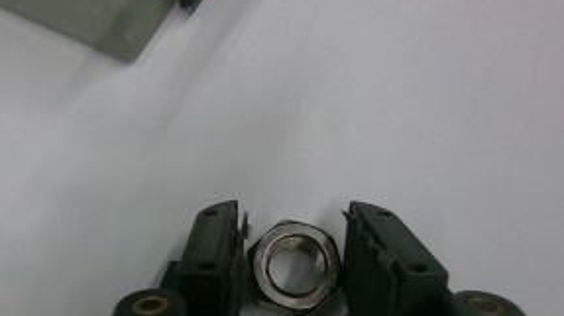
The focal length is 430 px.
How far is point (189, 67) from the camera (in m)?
0.129
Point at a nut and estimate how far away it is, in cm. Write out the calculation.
Location: (291, 236)
Edge pixels: (263, 237), (325, 299)
Apparent span = √((325 − 263)² + (299 − 237)²) = 88 px
Real span ≈ 1.9 cm
Distance = focal length × real span / apparent span = 430 × 1.9 / 88 = 9.3 cm
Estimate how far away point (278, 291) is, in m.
0.093
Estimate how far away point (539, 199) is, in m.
0.117
